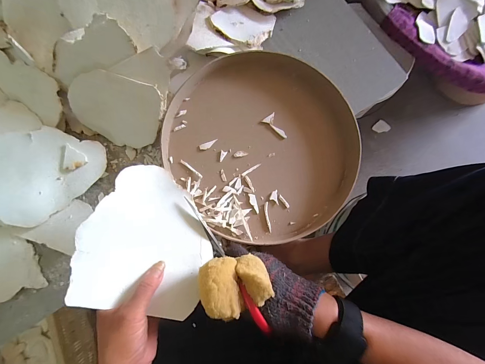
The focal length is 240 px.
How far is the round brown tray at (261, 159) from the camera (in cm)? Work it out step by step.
Opposite edges: (160, 148), (361, 148)
True span ~ 32.9 cm
Span in the image = 361 - 160 = 201 px
Distance from the camera = focal length * true span / span in the image = 240 * 32.9 / 201 = 39.3 cm
